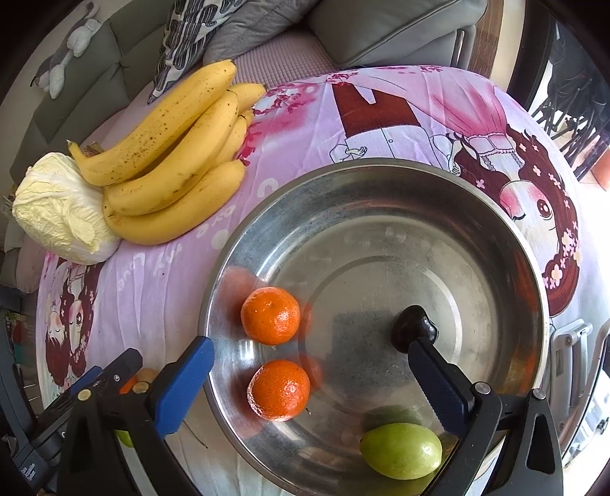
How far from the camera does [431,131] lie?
0.181m

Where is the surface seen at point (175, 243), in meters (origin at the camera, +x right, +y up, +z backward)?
(-0.136, 0.026, -0.210)

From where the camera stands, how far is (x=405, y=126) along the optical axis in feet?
0.622

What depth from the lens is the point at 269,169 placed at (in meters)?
0.206

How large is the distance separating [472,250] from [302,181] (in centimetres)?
13.3

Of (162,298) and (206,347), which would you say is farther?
(162,298)

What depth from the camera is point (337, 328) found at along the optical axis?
0.155 meters

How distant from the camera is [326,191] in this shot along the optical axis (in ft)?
0.516

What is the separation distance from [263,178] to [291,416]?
0.195 meters

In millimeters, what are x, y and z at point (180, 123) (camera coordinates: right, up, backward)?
(-108, 122, -146)

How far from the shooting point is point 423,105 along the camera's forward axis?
193 millimetres

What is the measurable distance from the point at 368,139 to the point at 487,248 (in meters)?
0.143

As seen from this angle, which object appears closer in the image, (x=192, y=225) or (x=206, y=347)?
(x=206, y=347)

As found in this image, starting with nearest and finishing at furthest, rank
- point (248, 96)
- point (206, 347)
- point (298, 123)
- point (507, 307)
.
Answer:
point (206, 347), point (507, 307), point (248, 96), point (298, 123)

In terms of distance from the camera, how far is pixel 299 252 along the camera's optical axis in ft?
0.569

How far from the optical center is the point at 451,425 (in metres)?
0.059

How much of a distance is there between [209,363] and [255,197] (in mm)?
147

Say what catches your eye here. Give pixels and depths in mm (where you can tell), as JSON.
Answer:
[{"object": "green fruit", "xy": [401, 450], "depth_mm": 96}, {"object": "dark fruit", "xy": [414, 328], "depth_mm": 125}, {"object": "silver bowl", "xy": [523, 246]}]
